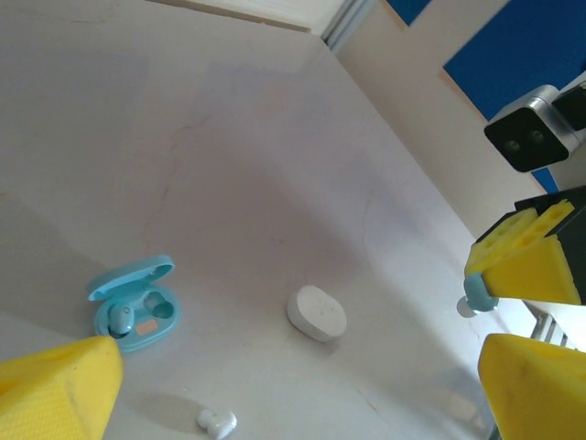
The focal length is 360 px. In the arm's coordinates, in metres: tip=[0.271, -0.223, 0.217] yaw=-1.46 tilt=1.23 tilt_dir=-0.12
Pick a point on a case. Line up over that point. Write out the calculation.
Case: pixel (136, 306)
Spot straight below the gripper: below the image
Error right in the image ≈ -0.022 m
Error up in the image ≈ 0.086 m
Image right, in the arm's axes = (cos(yaw), sin(yaw)) = (cos(-1.46), sin(-1.46)) = (0.111, -0.994)
Image up, in the arm's axes = (-sin(yaw), cos(yaw)) = (0.994, 0.111)
Move = error right · image right + error up · image up = -0.022 · (0.111, -0.994) + 0.086 · (0.994, 0.111) = (0.083, 0.031) m
New position = tip + move = (0.271, -0.223) + (0.083, 0.031) = (0.354, -0.192) m
Distance to move = √(0.083² + 0.031²) = 0.089 m
Lined up to begin with (within 0.02 m)? 0.089 ≥ 0.02, so no
